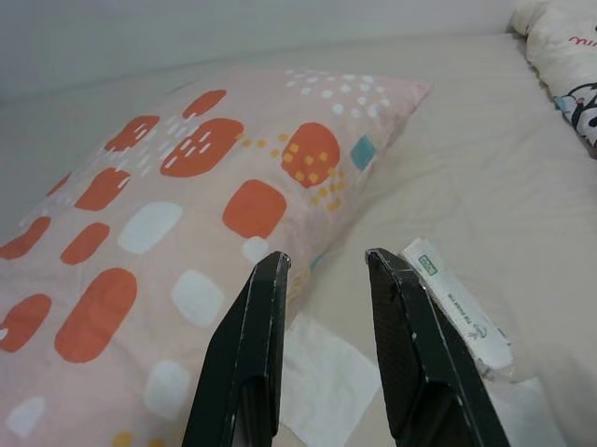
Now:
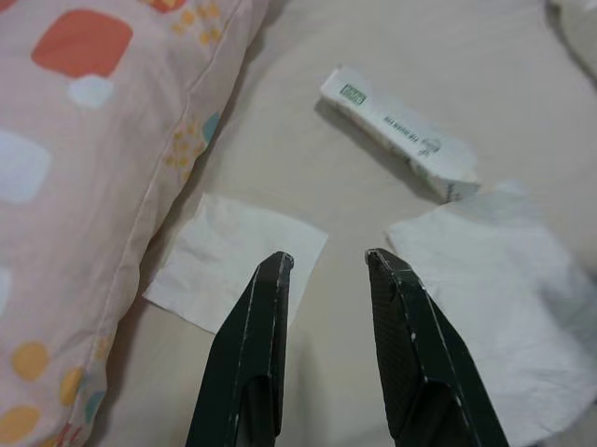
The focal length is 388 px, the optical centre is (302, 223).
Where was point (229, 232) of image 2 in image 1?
[313, 349]
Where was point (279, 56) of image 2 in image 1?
[374, 199]
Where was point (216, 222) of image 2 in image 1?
[305, 338]
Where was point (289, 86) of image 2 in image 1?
[378, 230]
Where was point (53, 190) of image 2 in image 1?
hidden
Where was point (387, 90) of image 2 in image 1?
[455, 257]
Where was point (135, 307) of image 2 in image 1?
hidden
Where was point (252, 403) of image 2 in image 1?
on the gripper
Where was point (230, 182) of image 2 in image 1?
[320, 305]
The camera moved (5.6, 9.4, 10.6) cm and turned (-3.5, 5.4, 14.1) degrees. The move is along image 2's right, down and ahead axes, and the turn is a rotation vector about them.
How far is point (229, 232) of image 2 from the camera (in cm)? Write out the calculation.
Same point in image 1: (313, 349)
Lens distortion: small
Corrected for the turn = (313, 349) rotated by (3.5, -5.4, -14.1) degrees = (304, 321)
Shift in y = 321 - 232 = 89 px
Pixels from centre = 321 - 223 = 98 px
Depth = (focal length · move down - pixels from centre · move ahead) / shift = (388 · 9.4 - 98 · 10.6) / 89 = (3647.2 - 1038.8) / 89 = 2608.4 / 89 = 29.3 cm
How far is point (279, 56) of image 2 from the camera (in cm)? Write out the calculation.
Same point in image 1: (374, 199)
Lens distortion: small
Corrected for the turn = (374, 199) rotated by (3.5, -5.4, -14.1) degrees = (327, 163)
Shift in y = 163 - 56 = 107 px
Pixels from centre = 163 - 223 = -60 px
Depth = (focal length · move down - pixels from centre · move ahead) / shift = (388 · 9.4 - (-60) · 10.6) / 107 = (3647.2 - (-636)) / 107 = 4283.2 / 107 = 40.0 cm
